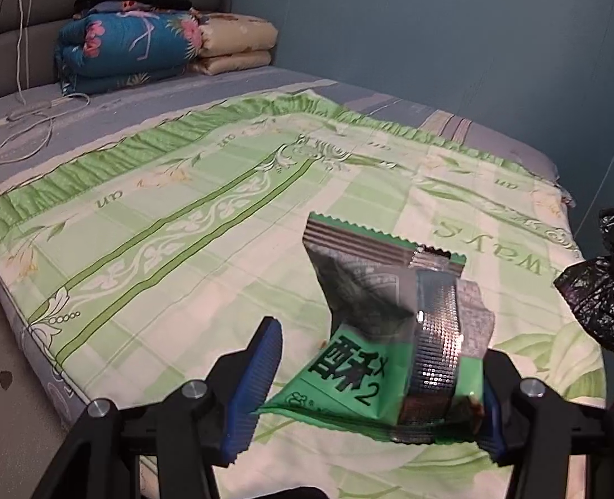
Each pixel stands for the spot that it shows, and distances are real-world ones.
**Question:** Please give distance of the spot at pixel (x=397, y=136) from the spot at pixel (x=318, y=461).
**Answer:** 0.931 m

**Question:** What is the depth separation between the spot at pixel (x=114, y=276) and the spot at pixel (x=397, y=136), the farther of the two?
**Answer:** 0.568 m

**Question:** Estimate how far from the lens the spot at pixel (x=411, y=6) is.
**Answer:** 1.436 m

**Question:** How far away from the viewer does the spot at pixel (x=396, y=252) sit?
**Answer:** 0.102 m

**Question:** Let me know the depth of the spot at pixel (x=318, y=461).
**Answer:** 0.260 m

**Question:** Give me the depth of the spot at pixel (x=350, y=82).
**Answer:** 1.838 m

